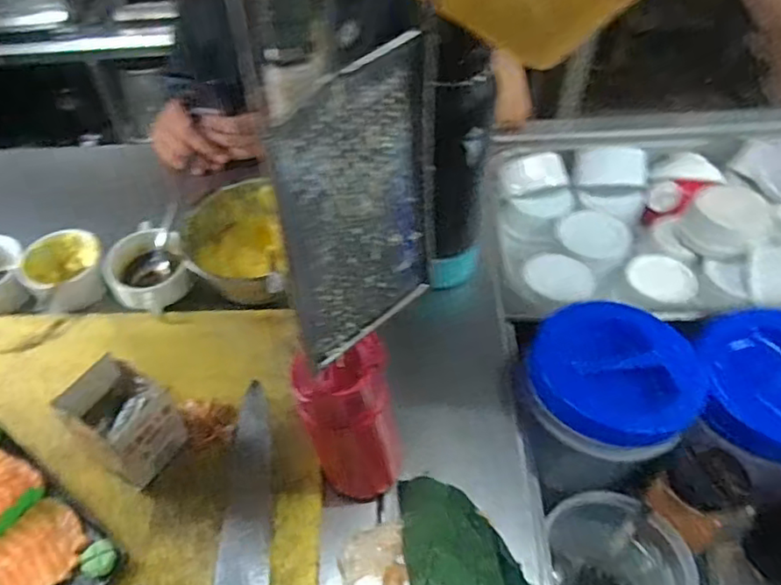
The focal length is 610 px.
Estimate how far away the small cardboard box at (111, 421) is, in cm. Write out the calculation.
Edges: (80, 375), (169, 464)
Real size ≈ 11.7 cm
Size in the image = √((169 − 80)² + (464 − 375)²) = 126 px
Distance from the camera = focal length × real size / size in the image = 610 × 11.7 / 126 = 56.6 cm
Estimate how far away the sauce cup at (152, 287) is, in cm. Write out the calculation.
Edges: (118, 240), (168, 306)
Real size ≈ 9.9 cm
Size in the image = √((168 − 118)² + (306 − 240)²) = 83 px
Distance from the camera = focal length × real size / size in the image = 610 × 9.9 / 83 = 72.8 cm
